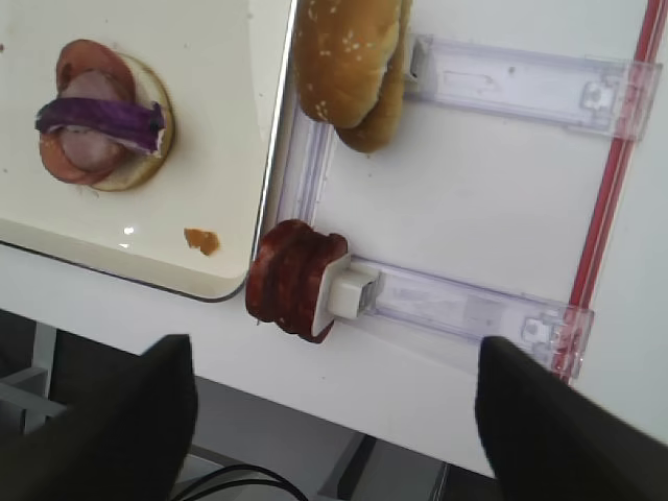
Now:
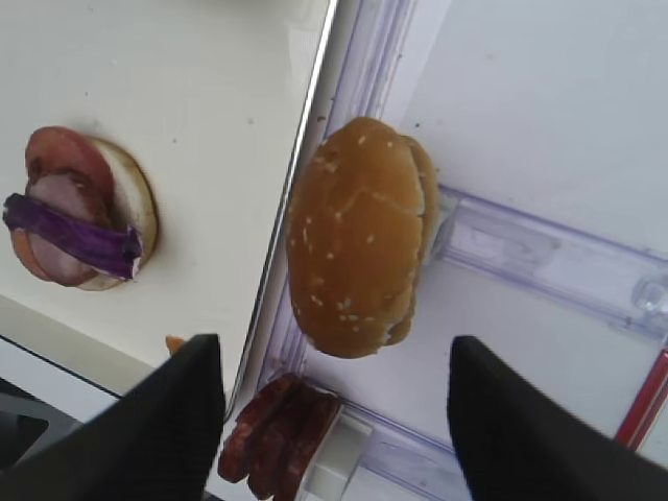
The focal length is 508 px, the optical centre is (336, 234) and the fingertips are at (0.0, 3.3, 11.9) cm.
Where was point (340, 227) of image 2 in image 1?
out of view
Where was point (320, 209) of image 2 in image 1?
out of view
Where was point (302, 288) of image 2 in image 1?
[310, 58]
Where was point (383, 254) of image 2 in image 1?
out of view
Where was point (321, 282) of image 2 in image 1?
[327, 35]
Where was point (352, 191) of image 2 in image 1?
out of view
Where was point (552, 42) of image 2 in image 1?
out of view
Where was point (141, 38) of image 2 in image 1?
out of view
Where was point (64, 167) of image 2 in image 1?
[92, 68]
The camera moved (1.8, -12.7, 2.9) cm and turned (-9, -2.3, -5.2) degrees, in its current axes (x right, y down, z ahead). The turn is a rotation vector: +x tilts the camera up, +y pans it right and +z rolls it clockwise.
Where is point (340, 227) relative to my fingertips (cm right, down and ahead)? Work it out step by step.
In image 1: out of view, so can't triangulate
Depth by eye ≈ 15.8 cm
Right of the camera = (x - centre x) × depth / focal length = (340 - 336) × 15.8 / 508 = 0.1 cm
Down from the camera = (y - centre y) × depth / focal length = (227 - 234) × 15.8 / 508 = -0.2 cm
From the fingertips = (right, down, depth) - fingertips = (0.1, -0.2, 15.8) - (0.0, 3.3, 11.9) = (0.1, -3.5, 3.9) cm
Between the fingers? no
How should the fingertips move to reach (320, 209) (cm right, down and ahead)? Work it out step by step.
In image 1: out of view, so can't triangulate
Depth by eye ≈ 16.7 cm
Right of the camera = (x - centre x) × depth / focal length = (320 - 336) × 16.7 / 508 = -0.5 cm
Down from the camera = (y - centre y) × depth / focal length = (209 - 234) × 16.7 / 508 = -0.8 cm
From the fingertips = (right, down, depth) - fingertips = (-0.5, -0.8, 16.7) - (0.0, 3.3, 11.9) = (-0.5, -4.1, 4.8) cm
Between the fingers? no
